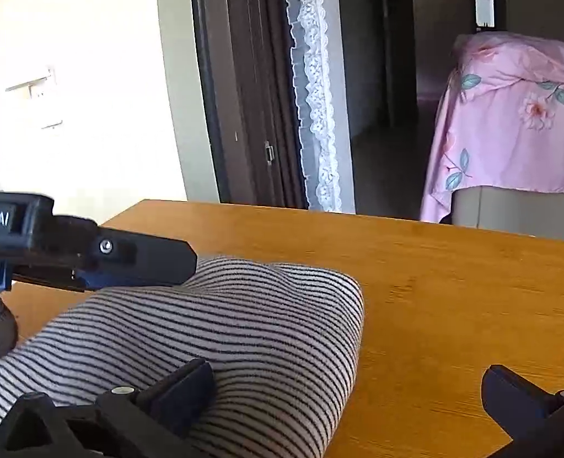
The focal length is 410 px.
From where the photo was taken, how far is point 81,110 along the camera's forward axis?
0.68m

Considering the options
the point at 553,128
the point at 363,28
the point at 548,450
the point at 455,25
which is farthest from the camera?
the point at 455,25

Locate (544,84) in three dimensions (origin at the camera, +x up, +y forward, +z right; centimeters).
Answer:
(40.0, 86.6, 66.0)

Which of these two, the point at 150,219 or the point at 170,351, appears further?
the point at 150,219

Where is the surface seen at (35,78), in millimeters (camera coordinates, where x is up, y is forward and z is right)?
(297, 655, -484)

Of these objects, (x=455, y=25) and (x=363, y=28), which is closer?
(x=363, y=28)

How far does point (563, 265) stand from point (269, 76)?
604 millimetres

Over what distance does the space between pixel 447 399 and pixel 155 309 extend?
14.5 cm

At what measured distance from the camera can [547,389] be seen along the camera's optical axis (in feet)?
0.56

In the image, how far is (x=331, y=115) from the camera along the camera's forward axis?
84.2 centimetres

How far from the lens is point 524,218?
1.06 meters

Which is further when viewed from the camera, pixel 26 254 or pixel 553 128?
pixel 553 128

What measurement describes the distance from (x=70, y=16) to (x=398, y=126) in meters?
2.77

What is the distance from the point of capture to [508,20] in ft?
7.95

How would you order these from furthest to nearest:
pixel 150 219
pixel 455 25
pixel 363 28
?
1. pixel 455 25
2. pixel 363 28
3. pixel 150 219

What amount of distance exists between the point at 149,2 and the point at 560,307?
2.047ft

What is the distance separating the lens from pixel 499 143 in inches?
38.95

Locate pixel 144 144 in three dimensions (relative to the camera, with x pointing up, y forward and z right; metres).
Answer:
(0.141, 0.642, -0.228)

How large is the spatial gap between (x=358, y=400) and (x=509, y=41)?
1.06 m

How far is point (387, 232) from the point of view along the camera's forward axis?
0.35 metres

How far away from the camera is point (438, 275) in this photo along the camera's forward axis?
0.28 meters

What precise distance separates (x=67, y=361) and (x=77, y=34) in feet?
2.24

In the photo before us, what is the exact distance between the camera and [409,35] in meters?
2.94
